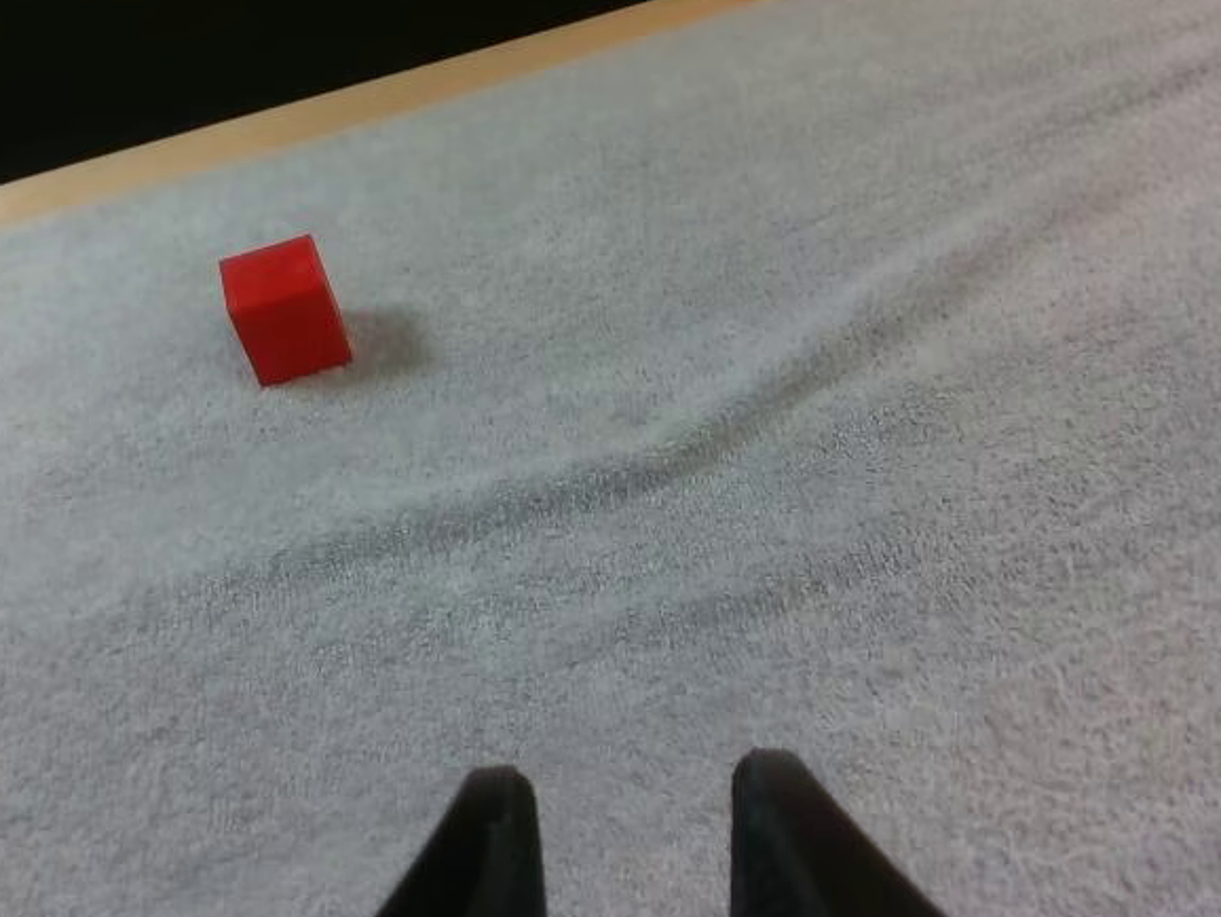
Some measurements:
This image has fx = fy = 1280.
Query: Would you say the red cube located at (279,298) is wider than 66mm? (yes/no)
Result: No
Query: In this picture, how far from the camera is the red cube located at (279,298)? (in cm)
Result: The camera is 49.1cm from the red cube located at (279,298).
